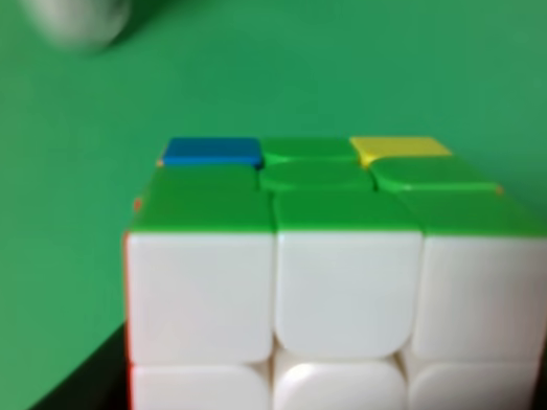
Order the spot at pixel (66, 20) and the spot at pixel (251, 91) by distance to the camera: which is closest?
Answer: the spot at pixel (66, 20)
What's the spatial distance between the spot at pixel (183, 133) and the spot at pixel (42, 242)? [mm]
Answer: about 88 mm
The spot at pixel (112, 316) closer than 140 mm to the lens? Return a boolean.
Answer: false
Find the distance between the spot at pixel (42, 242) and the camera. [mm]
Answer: about 316 mm
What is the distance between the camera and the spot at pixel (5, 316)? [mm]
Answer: about 309 mm
